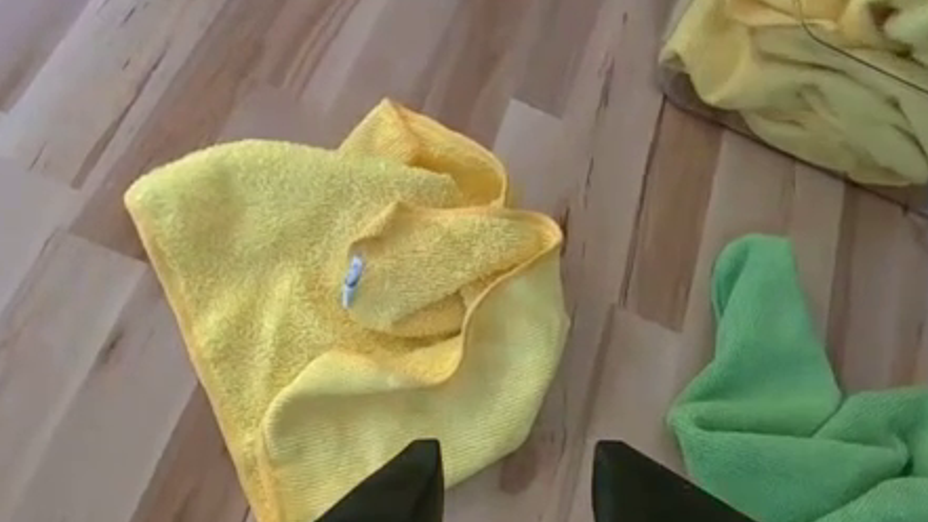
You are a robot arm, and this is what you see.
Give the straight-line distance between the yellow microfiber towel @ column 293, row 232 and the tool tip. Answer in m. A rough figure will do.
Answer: 0.25m.
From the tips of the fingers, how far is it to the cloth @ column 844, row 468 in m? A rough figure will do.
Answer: Estimated at 0.28m.
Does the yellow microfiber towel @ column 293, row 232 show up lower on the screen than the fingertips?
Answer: No.
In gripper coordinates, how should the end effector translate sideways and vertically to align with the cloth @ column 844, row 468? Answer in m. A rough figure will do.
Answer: Go 0.17m to the right and 0.10m down.
